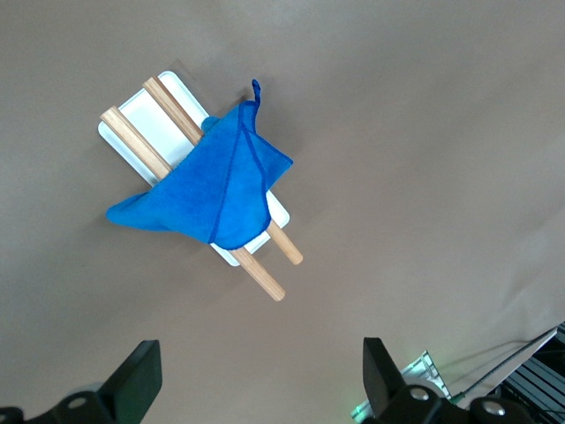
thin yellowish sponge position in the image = Not in view
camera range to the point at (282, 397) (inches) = 23
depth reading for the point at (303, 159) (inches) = 18
